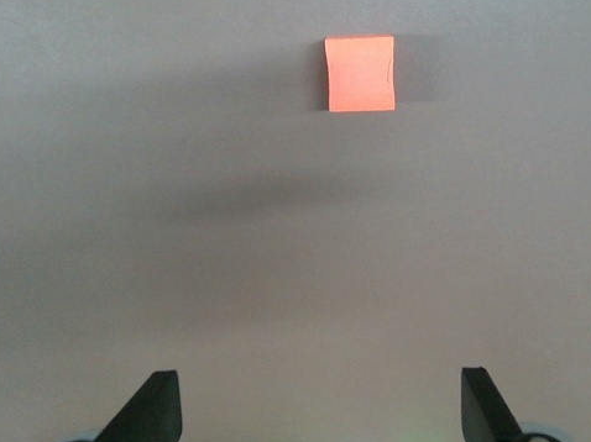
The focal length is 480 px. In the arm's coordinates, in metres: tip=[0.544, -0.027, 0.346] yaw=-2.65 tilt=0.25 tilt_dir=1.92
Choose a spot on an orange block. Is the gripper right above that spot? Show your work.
Orange block: pixel (361, 72)
Where the gripper would land: (350, 139)
Gap right in the image ≈ 0.013 m
Gap up in the image ≈ 0.070 m
Image right, in the arm's axes = (cos(yaw), sin(yaw)) = (cos(-2.65), sin(-2.65)) = (-0.882, -0.472)
Image up, in the arm's axes = (-sin(yaw), cos(yaw)) = (0.472, -0.882)
Move = gap right · image right + gap up · image up = 0.013 · (-0.882, -0.472) + 0.070 · (0.472, -0.882) = (0.022, -0.068) m
Target = tip + move = (0.544, -0.027) + (0.022, -0.068) = (0.566, -0.095) m
Distance to move = √(0.022² + (-0.068)²) = 0.071 m
Lined up (within 0.02 m)? 0.071 ≥ 0.02, so no
